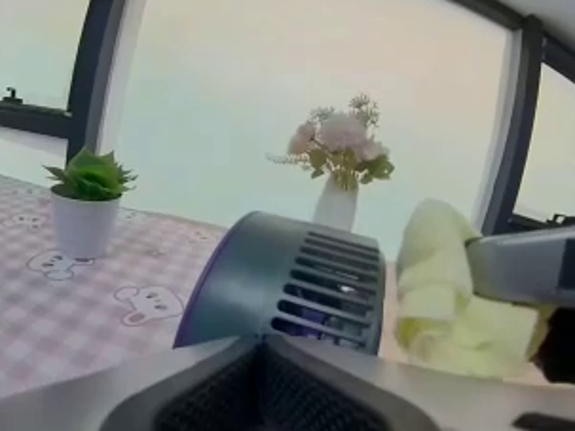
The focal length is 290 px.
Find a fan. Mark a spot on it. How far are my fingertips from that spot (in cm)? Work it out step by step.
Where the fingertips would meet: pixel (278, 327), depth ≈ 11.0 cm
Fan: pixel (287, 281), depth ≈ 12.4 cm
Forward = object depth - fingertip depth = 12.4 - 11.0 = 1.4 cm
Right of the fingertips ≈ 0.5 cm
Down from the fingertips ≈ -1.5 cm
Total distance = √(forward² + right² + down²) = √(1.4² + 0.5² + (-1.5)²) = 2.1 cm
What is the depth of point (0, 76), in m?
0.999
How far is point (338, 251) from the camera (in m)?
0.138
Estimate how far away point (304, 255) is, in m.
0.136
